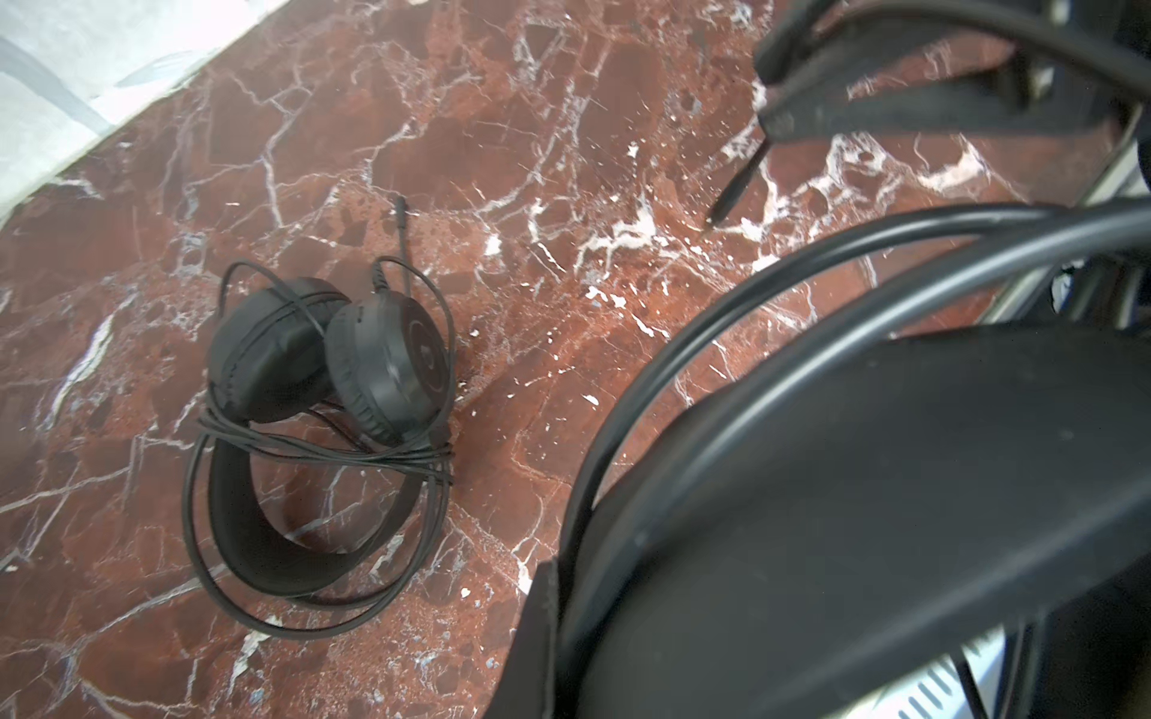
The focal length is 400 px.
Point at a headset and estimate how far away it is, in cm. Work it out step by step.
Pixel: (301, 348)
Opposite edges: (203, 412), (447, 422)
Apparent size = sqrt((447 - 203)^2 + (422 - 412)^2) = 244 px
Physical size ≈ 16.0 cm
Distance = focal length * physical size / apparent size = 400 * 16.0 / 244 = 26.2 cm
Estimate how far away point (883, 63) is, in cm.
10.9
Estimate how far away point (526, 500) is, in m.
0.318
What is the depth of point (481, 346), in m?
0.347
